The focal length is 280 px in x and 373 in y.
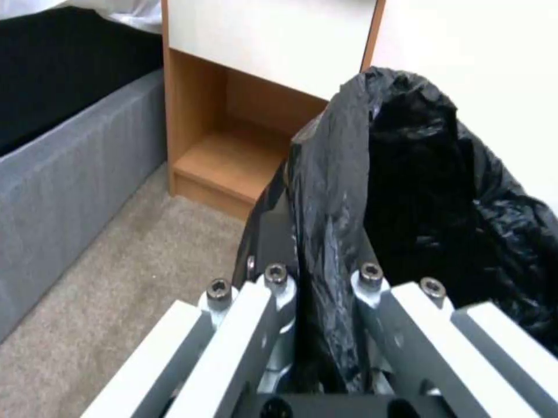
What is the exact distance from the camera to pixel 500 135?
75.2cm

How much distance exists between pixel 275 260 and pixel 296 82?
450 mm

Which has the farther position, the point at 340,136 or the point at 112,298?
the point at 112,298

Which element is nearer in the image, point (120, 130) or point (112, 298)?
point (112, 298)

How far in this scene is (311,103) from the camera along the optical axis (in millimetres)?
830

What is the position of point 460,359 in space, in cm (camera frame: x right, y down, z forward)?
(4.1, 2.5, 6.3)

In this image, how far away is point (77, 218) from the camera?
0.512m

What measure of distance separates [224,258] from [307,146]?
0.507 metres

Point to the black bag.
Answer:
[332,191]

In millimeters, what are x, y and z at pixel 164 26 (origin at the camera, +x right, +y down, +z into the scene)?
(-217, -260, 538)

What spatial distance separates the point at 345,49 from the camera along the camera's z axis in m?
0.469

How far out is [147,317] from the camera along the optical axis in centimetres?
49.1

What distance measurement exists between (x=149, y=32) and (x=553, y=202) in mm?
1114

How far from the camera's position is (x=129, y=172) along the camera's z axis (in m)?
0.636

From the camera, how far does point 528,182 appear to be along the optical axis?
781 mm

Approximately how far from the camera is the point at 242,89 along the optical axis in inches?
34.29

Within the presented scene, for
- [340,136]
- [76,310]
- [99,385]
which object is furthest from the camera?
[76,310]

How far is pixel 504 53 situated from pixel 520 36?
3.6 centimetres
